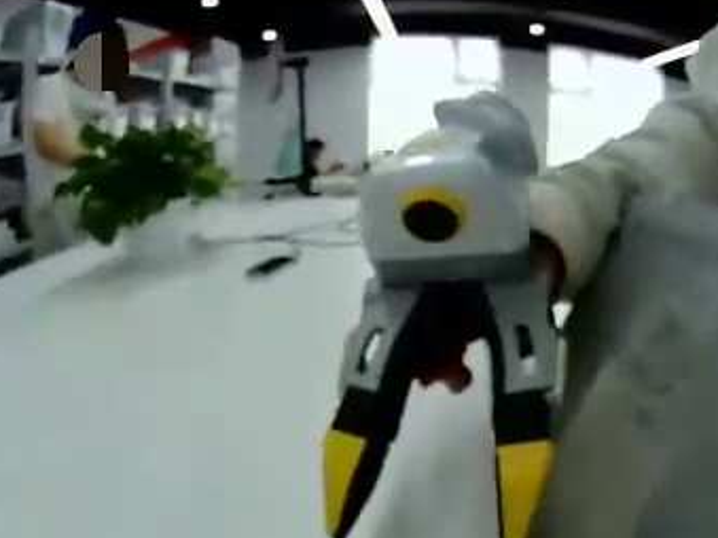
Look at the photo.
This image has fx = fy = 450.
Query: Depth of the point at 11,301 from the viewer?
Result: The point at 11,301 sits about 68.7 centimetres away.
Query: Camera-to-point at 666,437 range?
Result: I'd say 16.0 centimetres.
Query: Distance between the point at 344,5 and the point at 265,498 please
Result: About 494.6 centimetres, straight-line.
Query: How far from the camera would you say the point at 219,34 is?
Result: 408.9 centimetres or so.
